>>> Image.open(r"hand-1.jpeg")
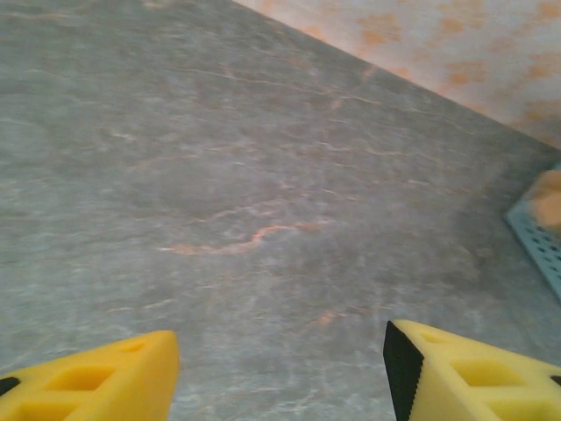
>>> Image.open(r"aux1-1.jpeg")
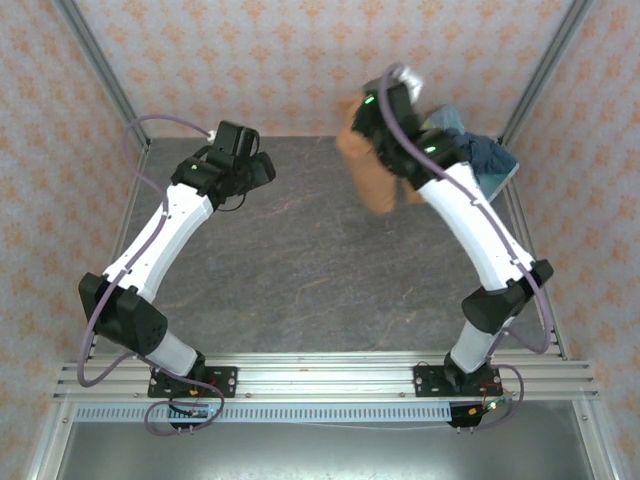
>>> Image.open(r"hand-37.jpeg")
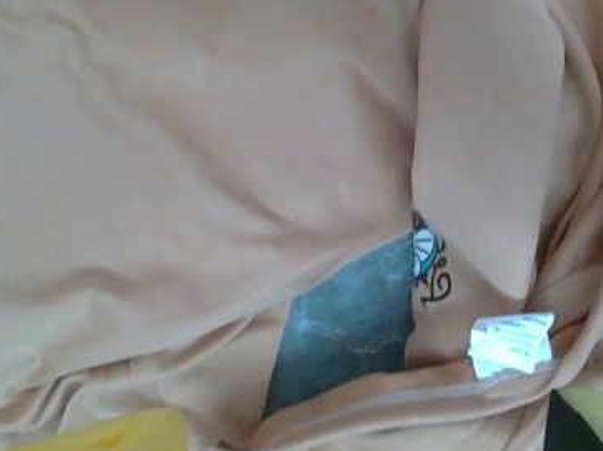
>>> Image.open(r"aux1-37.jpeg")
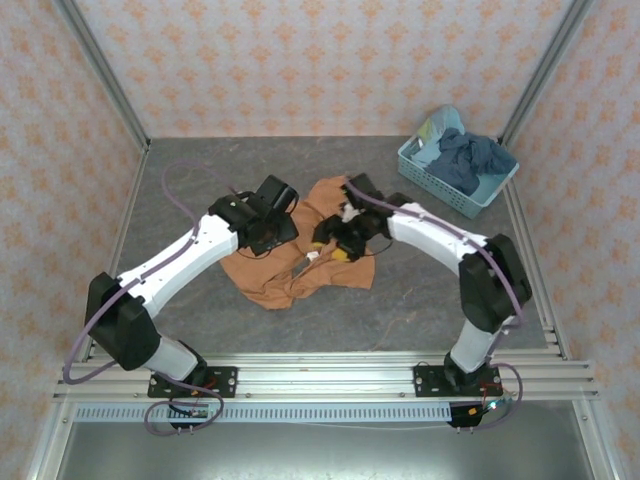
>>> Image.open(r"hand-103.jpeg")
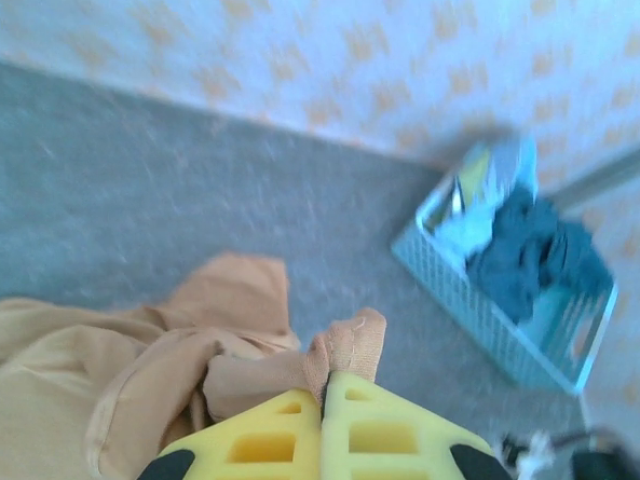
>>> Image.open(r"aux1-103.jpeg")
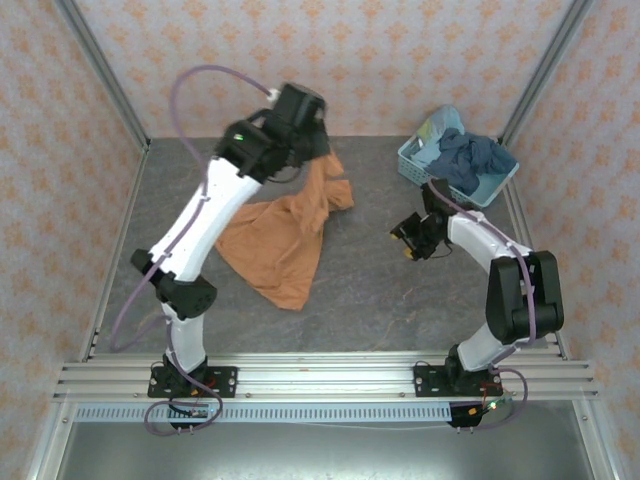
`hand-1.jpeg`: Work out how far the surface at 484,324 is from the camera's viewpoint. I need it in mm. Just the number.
430
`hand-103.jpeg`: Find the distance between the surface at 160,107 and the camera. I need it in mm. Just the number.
522
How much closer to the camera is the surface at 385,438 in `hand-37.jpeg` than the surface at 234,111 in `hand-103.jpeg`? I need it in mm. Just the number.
318
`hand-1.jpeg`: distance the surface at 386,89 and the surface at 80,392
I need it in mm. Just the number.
490
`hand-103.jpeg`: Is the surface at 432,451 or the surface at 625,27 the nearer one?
surface at 432,451
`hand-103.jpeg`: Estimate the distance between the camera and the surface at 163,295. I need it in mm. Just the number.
443
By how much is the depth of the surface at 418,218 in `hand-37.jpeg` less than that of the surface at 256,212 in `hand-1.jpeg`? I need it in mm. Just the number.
113
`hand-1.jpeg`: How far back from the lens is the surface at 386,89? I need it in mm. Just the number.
470
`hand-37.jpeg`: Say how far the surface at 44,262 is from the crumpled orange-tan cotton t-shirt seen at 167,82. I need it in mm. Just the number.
75
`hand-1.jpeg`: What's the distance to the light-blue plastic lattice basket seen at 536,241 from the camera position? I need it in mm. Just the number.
456
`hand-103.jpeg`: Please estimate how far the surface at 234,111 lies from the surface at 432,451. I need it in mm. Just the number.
552
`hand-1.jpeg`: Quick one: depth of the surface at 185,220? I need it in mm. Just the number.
343
